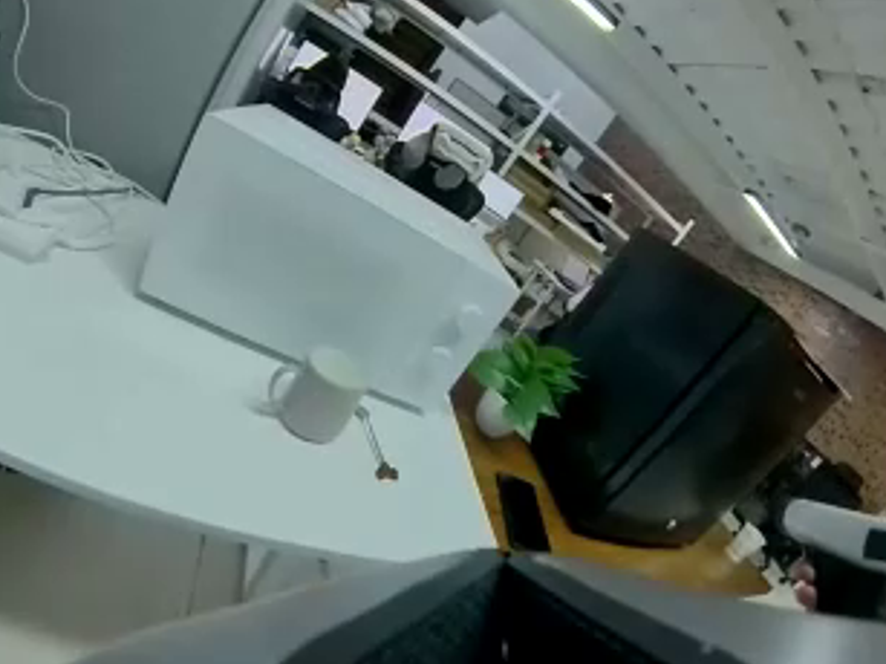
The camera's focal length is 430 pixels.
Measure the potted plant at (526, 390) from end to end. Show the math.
True size ~ 18.0 cm
Edge pixels: (521, 335), (531, 430)
Size in pixels = sqrt((531 - 521)**2 + (430 - 335)**2) = 96 px
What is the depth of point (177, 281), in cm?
46.6
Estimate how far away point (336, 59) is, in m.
2.090
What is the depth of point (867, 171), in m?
2.573
